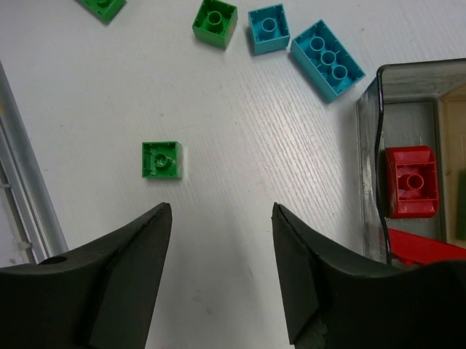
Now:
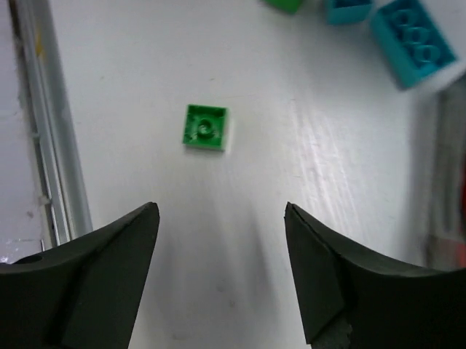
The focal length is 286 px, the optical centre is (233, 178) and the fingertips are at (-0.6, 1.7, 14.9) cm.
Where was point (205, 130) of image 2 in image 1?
[162, 162]
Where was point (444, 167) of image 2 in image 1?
[368, 166]
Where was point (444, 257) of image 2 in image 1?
[374, 240]
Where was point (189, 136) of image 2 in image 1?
[148, 170]
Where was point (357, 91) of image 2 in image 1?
[289, 109]
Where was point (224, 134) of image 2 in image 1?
[179, 164]
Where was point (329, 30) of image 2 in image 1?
[257, 60]
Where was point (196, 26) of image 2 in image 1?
[141, 69]
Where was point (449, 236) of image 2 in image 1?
[374, 224]
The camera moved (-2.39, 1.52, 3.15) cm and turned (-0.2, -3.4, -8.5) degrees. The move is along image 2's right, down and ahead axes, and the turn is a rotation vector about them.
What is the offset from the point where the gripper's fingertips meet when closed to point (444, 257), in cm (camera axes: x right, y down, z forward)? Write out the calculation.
Match in image 1: (374, 240)
Lens distortion: small
With the camera's turn undone = (374, 240) rotated by (0.2, 3.4, 8.5) degrees = (384, 263)
Disparity in x = 384 - 444 = -60 px
Pixels from centre = 384 - 233 = 151 px
Depth = (focal length · move right - pixels from centre · move ahead) / disparity = (286 · (-2.39) - 151 · 3.15) / (-60) = (-683.54 - 475.65) / (-60) = -1159.19 / (-60) = 19.3 cm
Right of the camera ≈ 14.5 cm
Down from the camera ≈ 5.4 cm
Offset = (right, down, depth) - fingertips = (14.5, 5.4, 19.3) - (-0.6, 1.7, 14.9) = (15.1, 3.7, 4.4) cm
Between the fingers? no
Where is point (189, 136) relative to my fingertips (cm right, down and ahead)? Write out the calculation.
Match in image 1: (148, 170)
Lens distortion: small
With the camera's turn undone = (148, 170) rotated by (0.2, 3.4, 8.5) degrees = (168, 158)
Disparity in y = 158 - 136 = 22 px
Pixels from centre = 158 - 178 = -20 px
Depth = (focal length · move down - pixels from centre · move ahead) / disparity = (286 · 1.52 - (-20) · 3.15) / 22 = (434.72 - (-63)) / 22 = 497.72 / 22 = 22.6 cm
Right of the camera = (x - centre x) · depth / focal length = (189 - 233) · 22.6 / 286 = -3.5 cm
Down from the camera = (y - centre y) · depth / focal length = (136 - 178) · 22.6 / 286 = -3.3 cm
Offset = (right, down, depth) - fingertips = (-3.5, -3.3, 22.6) - (-0.6, 1.7, 14.9) = (-2.9, -5.0, 7.7) cm
Between the fingers? no
